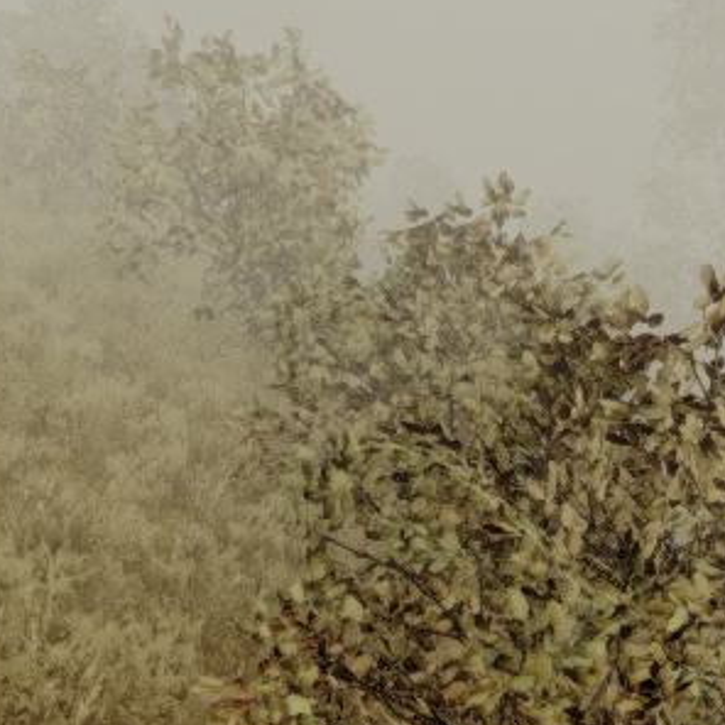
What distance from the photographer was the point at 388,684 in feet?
11.3

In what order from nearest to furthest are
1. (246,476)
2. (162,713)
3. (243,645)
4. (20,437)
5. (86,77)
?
(162,713) < (243,645) < (20,437) < (246,476) < (86,77)

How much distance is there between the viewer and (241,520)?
569cm

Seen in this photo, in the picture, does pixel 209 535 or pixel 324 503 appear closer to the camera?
pixel 324 503

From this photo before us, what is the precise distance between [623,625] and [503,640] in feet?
2.36

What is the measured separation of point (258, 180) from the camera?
8.96 m

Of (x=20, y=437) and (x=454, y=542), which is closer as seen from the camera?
(x=454, y=542)

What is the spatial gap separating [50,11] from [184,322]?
45.6ft

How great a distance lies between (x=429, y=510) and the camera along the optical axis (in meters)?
3.21

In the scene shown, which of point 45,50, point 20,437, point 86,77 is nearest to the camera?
point 20,437

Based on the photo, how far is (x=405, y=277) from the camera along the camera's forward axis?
597 cm

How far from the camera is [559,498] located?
127 inches

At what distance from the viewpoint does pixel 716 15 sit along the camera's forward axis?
22.7 metres

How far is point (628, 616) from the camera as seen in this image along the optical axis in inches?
108

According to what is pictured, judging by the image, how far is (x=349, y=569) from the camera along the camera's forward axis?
565 cm

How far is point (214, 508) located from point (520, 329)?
8.47 feet

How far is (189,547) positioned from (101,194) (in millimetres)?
9178

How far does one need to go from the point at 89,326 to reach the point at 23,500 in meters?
3.23

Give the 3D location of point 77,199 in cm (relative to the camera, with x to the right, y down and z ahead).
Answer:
(-465, -261, 1286)

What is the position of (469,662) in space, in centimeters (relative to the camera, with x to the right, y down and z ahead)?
(38, 109, 279)

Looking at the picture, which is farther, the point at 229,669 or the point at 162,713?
the point at 229,669

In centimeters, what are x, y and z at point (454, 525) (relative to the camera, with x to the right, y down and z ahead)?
(38, 69, 326)
